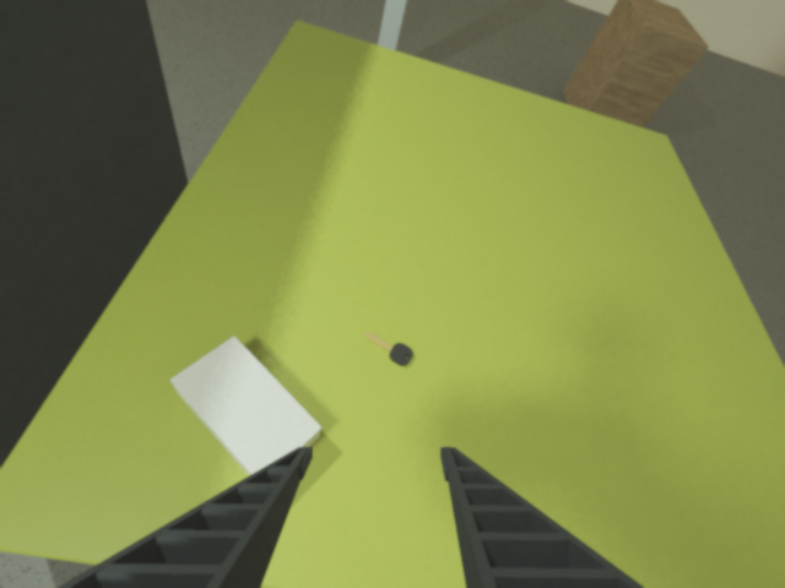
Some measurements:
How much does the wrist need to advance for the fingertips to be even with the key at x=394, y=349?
About 223 mm
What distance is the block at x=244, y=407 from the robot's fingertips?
About 175 mm
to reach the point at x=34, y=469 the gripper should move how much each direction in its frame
Left: 232 mm, down: 68 mm, forward: 104 mm
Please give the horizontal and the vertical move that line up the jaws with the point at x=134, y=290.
Left: 224 mm, up: 43 mm
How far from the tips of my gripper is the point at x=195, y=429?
About 211 mm
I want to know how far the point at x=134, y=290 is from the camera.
About 348 mm
